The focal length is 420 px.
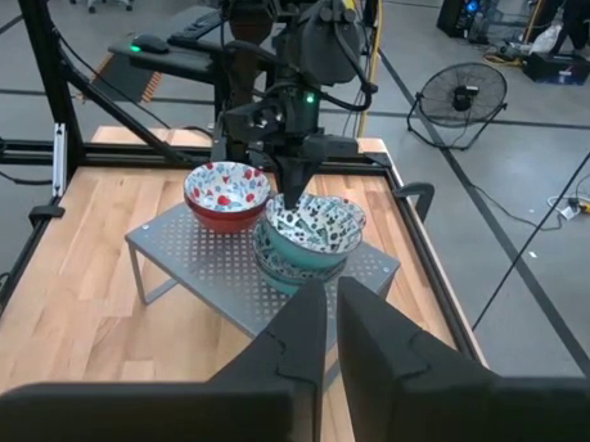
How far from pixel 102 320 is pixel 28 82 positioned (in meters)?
2.83

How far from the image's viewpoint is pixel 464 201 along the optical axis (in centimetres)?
242.3

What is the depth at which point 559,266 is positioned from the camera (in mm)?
2075

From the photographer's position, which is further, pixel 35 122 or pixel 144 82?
pixel 144 82

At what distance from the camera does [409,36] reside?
461.4 cm

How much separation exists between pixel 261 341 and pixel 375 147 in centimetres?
108.8

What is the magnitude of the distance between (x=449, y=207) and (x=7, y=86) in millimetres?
2902

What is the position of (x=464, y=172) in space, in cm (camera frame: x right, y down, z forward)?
(108.3, -30.7, 265.5)

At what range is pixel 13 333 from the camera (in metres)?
0.60

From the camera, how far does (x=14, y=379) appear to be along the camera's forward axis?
54.9 centimetres

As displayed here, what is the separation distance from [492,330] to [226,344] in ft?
4.83

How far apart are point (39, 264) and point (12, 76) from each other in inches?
110.60

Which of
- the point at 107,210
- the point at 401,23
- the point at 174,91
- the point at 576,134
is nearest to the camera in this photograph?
the point at 107,210

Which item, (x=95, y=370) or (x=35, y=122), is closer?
(x=95, y=370)

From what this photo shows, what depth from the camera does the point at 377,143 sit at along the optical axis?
113.3cm

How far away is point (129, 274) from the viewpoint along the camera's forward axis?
0.71 meters

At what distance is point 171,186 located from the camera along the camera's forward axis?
0.90m

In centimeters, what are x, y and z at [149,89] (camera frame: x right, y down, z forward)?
(-100.9, -91.6, 288.9)

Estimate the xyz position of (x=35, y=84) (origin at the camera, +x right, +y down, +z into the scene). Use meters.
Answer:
(-1.741, -0.919, 2.770)

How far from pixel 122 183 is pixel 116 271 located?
10.03 inches

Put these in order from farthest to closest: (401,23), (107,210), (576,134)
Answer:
1. (401,23)
2. (576,134)
3. (107,210)

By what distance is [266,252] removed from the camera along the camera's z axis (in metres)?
0.49

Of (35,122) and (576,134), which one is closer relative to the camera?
(35,122)
